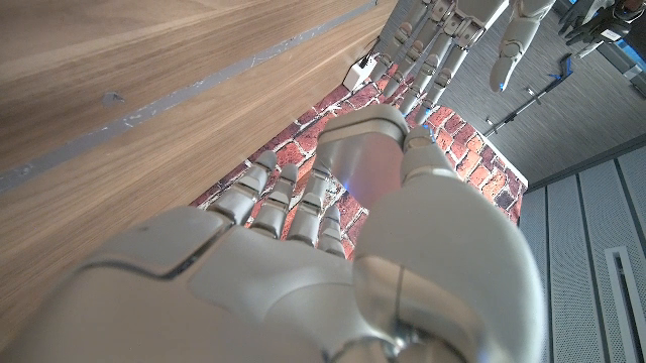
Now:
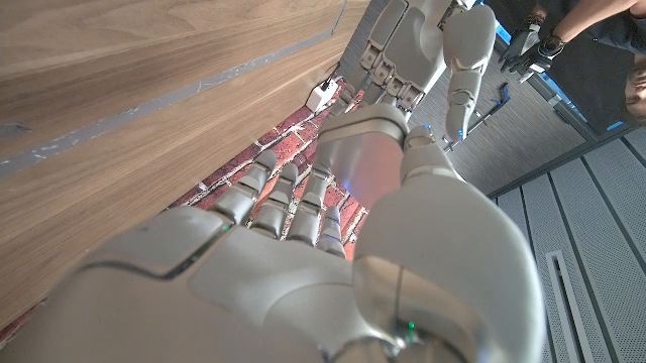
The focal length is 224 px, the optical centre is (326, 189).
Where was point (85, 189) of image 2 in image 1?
[158, 158]
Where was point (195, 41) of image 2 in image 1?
[253, 13]
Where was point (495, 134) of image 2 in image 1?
[550, 115]
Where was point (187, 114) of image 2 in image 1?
[240, 89]
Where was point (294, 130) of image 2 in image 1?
[331, 110]
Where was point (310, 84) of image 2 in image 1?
[348, 61]
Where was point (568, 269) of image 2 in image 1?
[633, 267]
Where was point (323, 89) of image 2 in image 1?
[361, 66]
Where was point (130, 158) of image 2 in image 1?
[193, 131]
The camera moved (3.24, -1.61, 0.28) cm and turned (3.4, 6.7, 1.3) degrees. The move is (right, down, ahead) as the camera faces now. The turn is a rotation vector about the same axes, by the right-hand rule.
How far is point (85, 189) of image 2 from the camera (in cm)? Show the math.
Match in image 1: (158, 158)
Lens distortion: small
Corrected for the turn = (158, 158) rotated by (-3.4, -6.7, -1.3) degrees = (114, 173)
Shift in x = 114 − 85 = 29 px
Pixels from centre = 114 − 326 = -212 px
Depth = (focal length × move right − pixels from centre × move ahead) / shift = (224 × 3.24 − (-212) × 0.28) / 29 = (725.76 − (-59.36)) / 29 = 785.12 / 29 = 27.1 cm
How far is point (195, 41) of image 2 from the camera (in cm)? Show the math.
Match in image 1: (253, 13)
Lens distortion: small, but non-square pixels can throw off triangulation
Estimated depth ≈ 26.8 cm
